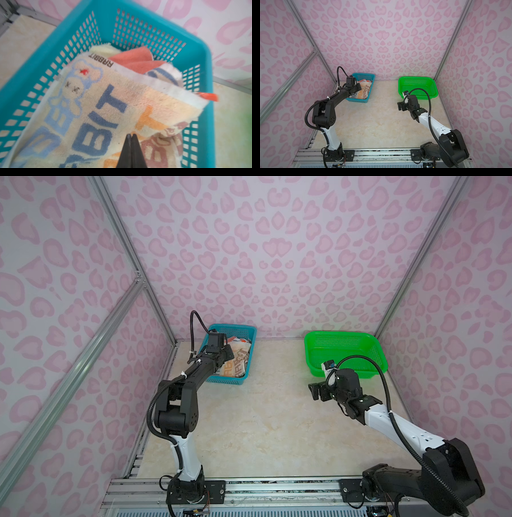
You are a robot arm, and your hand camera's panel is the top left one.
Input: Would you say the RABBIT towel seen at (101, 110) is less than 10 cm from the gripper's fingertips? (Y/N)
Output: Y.
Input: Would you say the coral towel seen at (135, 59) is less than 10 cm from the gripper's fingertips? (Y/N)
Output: N.
